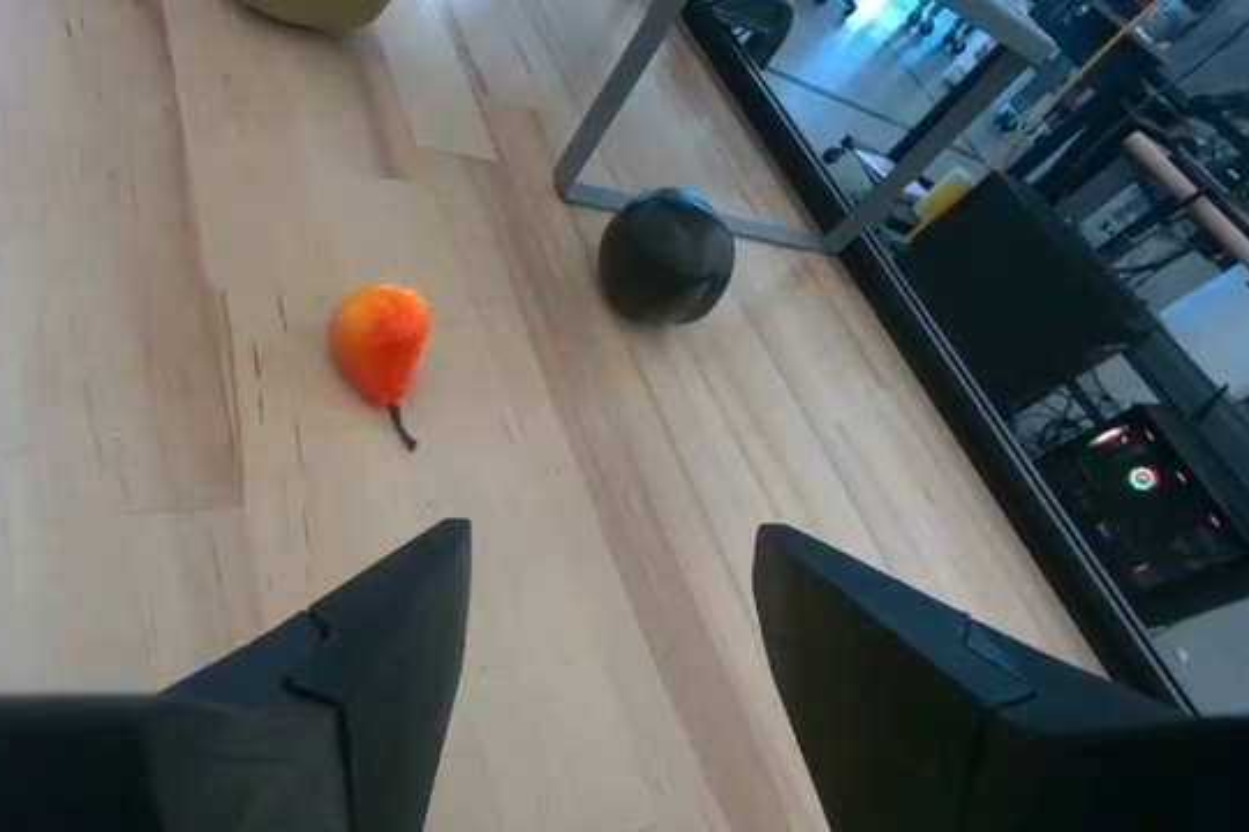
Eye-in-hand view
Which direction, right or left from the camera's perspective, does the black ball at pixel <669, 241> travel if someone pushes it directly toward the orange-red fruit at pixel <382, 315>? left
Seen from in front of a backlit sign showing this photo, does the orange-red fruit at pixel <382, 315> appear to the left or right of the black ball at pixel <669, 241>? left
